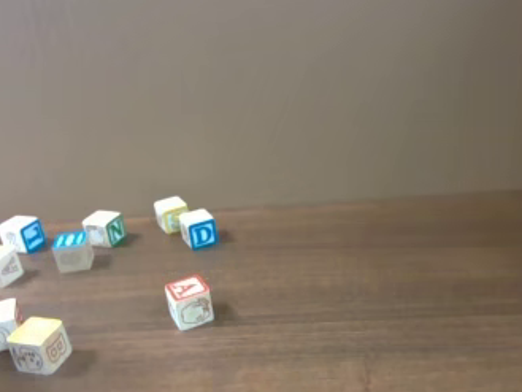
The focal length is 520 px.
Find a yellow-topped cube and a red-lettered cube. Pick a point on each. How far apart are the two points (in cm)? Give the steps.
Yellow-topped cube: at (38, 343), depth ≈ 37.2 cm
Red-lettered cube: at (189, 300), depth ≈ 41.9 cm
Difference in the image plane ≈ 10.3 cm
Depth difference = 41.9 - 37.2 = 4.7 cm
Total distance = sqrt(difference in the image plane^2 + depth difference^2) = sqrt(10.3^2 + 4.7^2) = 11.3 cm
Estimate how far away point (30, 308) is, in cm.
46.2
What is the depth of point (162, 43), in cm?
54.0
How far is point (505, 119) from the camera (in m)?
0.605
